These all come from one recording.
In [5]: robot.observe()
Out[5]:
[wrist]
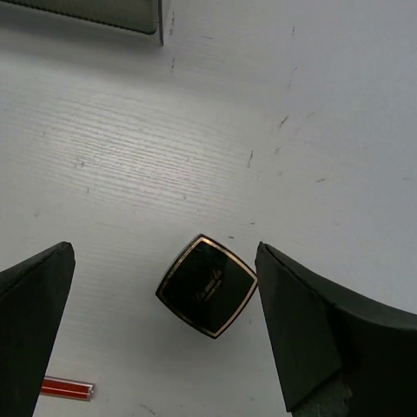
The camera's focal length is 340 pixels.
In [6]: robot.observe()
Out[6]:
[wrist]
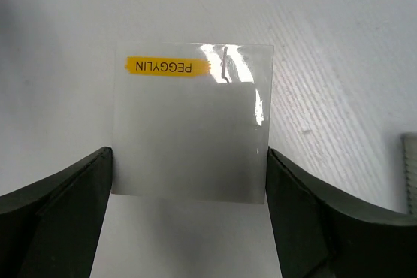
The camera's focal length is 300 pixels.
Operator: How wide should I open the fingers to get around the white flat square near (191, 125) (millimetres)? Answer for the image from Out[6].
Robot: About 74 mm
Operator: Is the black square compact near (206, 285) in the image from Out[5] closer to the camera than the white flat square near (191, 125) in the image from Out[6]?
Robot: No
